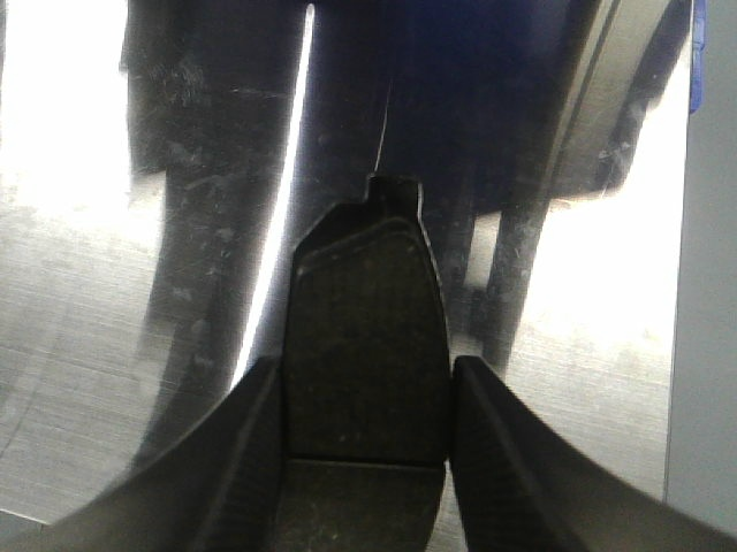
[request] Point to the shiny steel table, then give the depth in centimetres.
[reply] x=139, y=289, 29.2 cm
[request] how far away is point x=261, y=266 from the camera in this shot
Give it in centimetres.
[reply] 28.9
